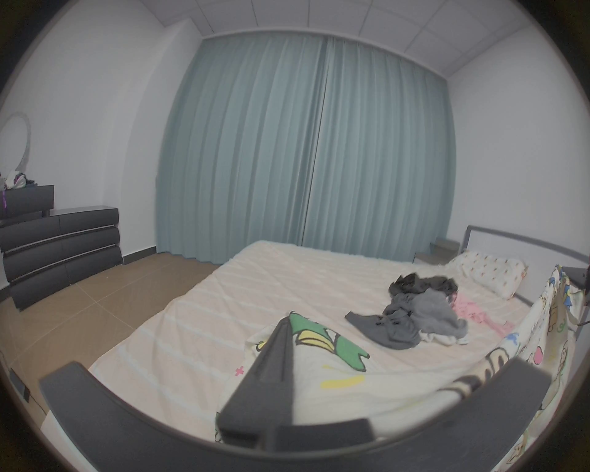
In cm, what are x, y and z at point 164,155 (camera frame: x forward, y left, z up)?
(131.1, 140.4, 86.6)

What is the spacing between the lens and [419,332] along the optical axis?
0.32 metres

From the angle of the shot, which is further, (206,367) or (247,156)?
(247,156)

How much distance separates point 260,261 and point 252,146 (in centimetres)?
110.7

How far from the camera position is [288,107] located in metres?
1.23

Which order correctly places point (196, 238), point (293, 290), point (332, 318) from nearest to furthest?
1. point (332, 318)
2. point (293, 290)
3. point (196, 238)

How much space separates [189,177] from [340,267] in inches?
62.92

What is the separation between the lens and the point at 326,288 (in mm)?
592

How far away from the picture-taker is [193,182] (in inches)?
54.35

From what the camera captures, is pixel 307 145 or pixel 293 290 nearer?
pixel 293 290

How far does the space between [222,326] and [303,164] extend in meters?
1.33

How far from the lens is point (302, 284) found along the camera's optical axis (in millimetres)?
605

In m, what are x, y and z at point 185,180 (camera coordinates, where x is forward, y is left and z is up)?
(1.375, 1.096, 0.558)

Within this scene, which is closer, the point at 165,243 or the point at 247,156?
the point at 247,156

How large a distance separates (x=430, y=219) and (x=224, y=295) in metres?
2.00

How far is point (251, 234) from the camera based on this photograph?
57.54 inches

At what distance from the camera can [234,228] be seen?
4.791 ft

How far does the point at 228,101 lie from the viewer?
1.22 metres

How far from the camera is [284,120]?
1260 mm

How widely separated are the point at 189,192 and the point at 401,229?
84.93 inches

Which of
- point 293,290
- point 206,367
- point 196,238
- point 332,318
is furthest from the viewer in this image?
point 196,238

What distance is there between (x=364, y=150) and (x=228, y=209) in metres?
1.40

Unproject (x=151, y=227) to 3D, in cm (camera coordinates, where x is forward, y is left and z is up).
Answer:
(142.9, 161.0, 8.7)
